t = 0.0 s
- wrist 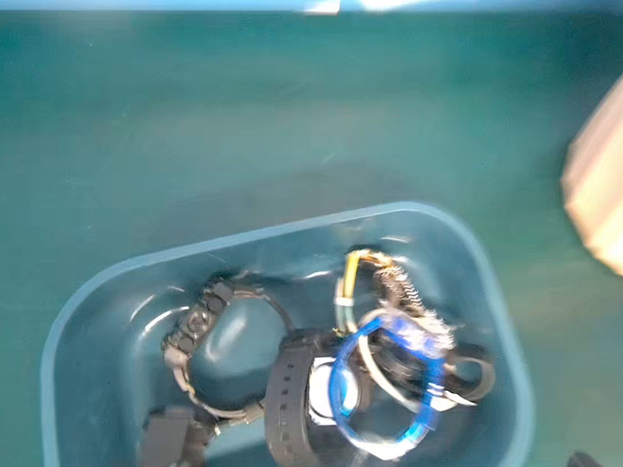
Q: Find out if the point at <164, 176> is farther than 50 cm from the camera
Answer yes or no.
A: No.
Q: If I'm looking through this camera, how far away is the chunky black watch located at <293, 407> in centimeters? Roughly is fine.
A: 21
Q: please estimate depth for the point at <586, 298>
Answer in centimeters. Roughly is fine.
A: 27
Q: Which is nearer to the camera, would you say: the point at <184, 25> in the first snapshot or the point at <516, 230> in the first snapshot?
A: point at <516, 230> in the first snapshot
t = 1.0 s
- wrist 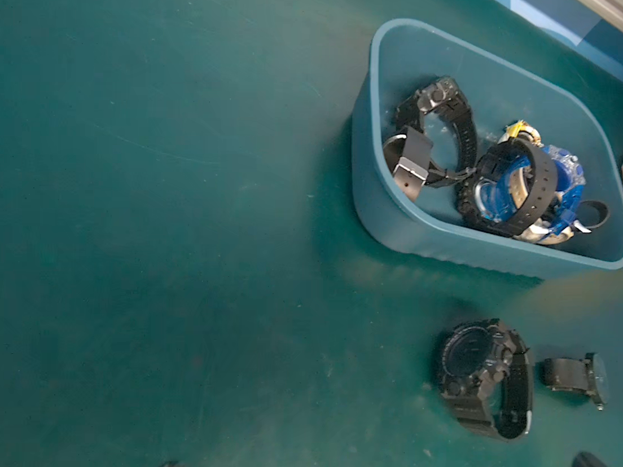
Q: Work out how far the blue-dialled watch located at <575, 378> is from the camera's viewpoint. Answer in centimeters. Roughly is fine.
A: 26
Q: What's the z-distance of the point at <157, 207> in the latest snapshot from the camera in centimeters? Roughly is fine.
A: 24
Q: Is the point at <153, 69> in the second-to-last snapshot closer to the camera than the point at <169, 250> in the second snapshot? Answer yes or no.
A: No.
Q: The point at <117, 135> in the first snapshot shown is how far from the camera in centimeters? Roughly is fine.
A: 31
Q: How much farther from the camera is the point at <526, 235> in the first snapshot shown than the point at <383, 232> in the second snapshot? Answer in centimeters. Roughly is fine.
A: 4
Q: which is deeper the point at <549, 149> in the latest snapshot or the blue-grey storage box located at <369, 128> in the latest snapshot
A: point at <549, 149> in the latest snapshot
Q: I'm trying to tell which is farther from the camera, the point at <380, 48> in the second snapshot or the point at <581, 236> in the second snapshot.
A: point at <581, 236> in the second snapshot
